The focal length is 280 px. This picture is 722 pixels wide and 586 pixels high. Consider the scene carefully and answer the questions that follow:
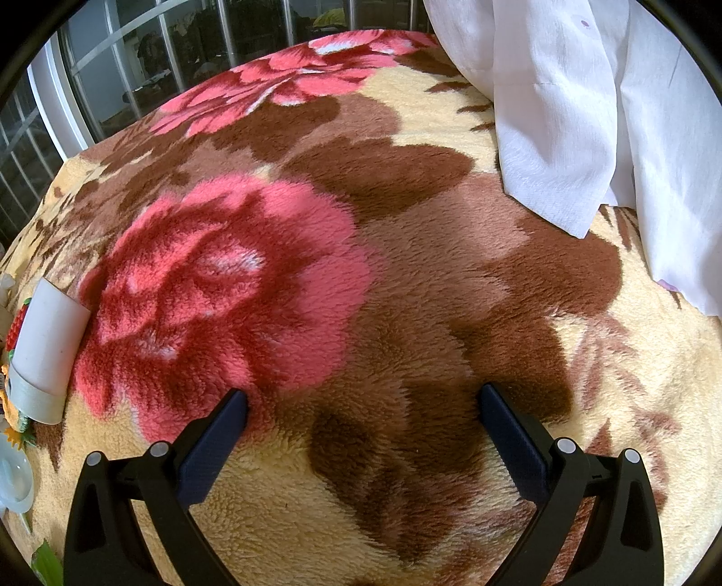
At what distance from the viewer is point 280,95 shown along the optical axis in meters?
0.20

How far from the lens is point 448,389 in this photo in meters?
0.10

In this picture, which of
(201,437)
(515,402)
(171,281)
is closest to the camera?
(201,437)

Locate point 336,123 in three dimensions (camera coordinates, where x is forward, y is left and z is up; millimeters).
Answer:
(176, 20, 145)

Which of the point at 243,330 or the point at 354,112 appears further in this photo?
the point at 354,112

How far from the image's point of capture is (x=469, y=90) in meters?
0.20

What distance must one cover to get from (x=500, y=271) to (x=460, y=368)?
0.169ft

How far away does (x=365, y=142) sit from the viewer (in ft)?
0.53

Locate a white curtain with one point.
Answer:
[609, 113]

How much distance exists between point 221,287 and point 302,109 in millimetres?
180

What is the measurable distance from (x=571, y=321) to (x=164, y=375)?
189mm

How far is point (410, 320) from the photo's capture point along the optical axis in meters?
0.11

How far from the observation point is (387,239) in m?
0.12

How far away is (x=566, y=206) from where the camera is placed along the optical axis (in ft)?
0.40

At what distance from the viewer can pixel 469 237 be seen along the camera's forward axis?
125mm

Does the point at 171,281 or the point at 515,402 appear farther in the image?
the point at 171,281

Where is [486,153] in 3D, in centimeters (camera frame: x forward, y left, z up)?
(15.8, -8.6, 11.2)

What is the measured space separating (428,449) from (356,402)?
31mm
